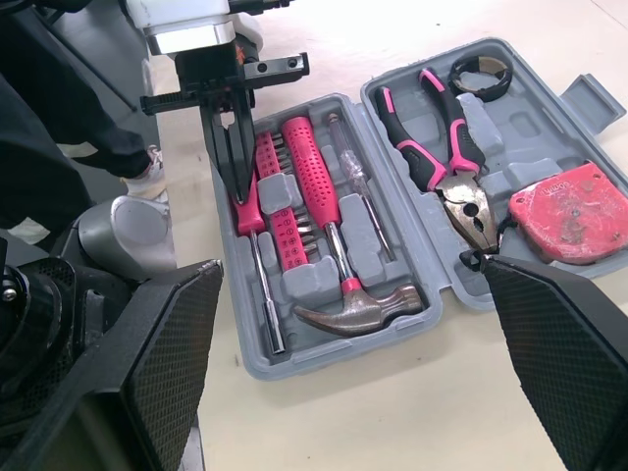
(1) Given 10cm, is point [412, 362] nearer the camera than that?
(a) Yes (b) No
Solution: (b)
(2) Based on this photo, what's the distance between the black tape roll @ [480, 78] and the pink-handled pliers @ [446, 147]?
(a) 7cm (b) 11cm
Solution: (a)
(3) Can you tell me which is farther away, the red tape measure @ [569, 210] or the black tape roll @ [480, 78]?
(a) the red tape measure (b) the black tape roll
Solution: (b)
